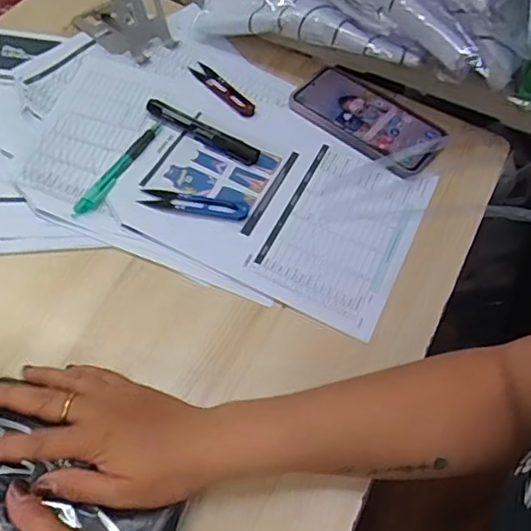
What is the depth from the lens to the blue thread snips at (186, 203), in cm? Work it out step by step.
Edge pixels: (139, 200), (247, 216)
Actual size parallel to the image plane: about 10.4 cm
Apparent size = sqrt((247 - 139)^2 + (216 - 200)^2) = 109 px
Focal length: about 560 px
Distance = focal length * actual size / apparent size = 560 * 10.4 / 109 = 53.4 cm
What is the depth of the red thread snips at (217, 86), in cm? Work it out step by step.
Edge pixels: (189, 66), (250, 117)
Actual size parallel to the image plane: about 8.9 cm
Apparent size = sqrt((250 - 189)^2 + (117 - 66)^2) = 80 px
Distance = focal length * actual size / apparent size = 560 * 8.9 / 80 = 62.3 cm
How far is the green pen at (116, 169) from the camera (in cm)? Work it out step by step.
Edge pixels: (156, 122), (77, 216)
Actual size parallel to the image plane: about 11.9 cm
Apparent size = sqrt((156 - 77)^2 + (216 - 122)^2) = 123 px
Distance = focal length * actual size / apparent size = 560 * 11.9 / 123 = 54.2 cm
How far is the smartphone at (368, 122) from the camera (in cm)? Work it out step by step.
Edge pixels: (306, 83), (432, 160)
Actual size parallel to the image plane: about 16.1 cm
Apparent size = sqrt((432 - 306)^2 + (160 - 83)^2) = 148 px
Distance = focal length * actual size / apparent size = 560 * 16.1 / 148 = 60.9 cm
